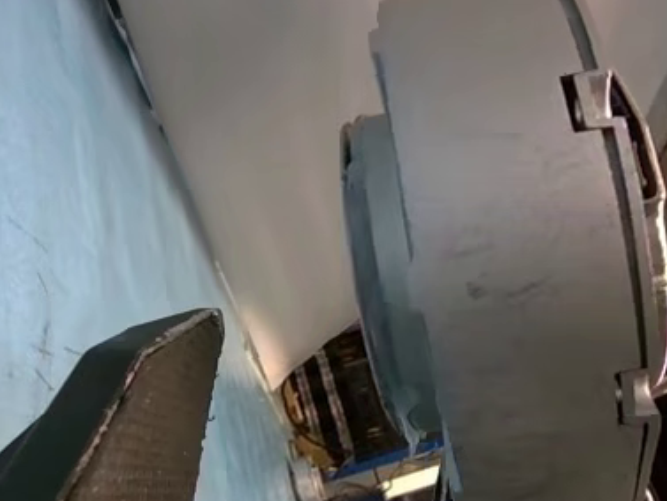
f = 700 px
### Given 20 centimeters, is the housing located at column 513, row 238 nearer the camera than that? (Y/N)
Y

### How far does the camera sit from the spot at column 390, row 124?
9.5 centimeters

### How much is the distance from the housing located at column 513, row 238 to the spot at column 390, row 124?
2.3 centimeters

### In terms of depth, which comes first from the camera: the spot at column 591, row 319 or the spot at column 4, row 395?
the spot at column 591, row 319

